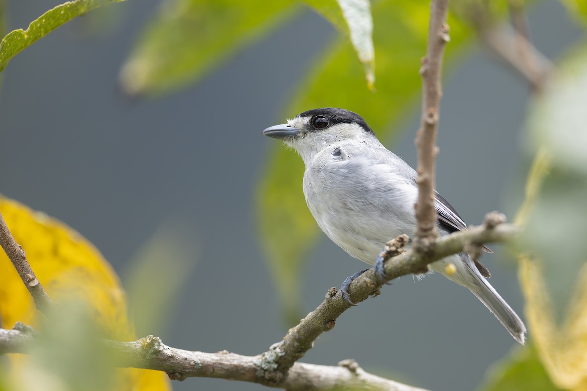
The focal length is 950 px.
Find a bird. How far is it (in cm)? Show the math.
Position in the image: (374, 199)
Edge pixels: (287, 121), (525, 337)
Apparent size = sqrt((525 - 287)**2 + (337 - 121)**2) = 321 px
Physical size ~ 14.9 cm
Depth = focal length * physical size / apparent size = 950 * 14.9 / 321 = 44.1 cm
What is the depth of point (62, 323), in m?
0.204
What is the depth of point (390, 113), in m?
0.443
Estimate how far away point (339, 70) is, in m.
0.422
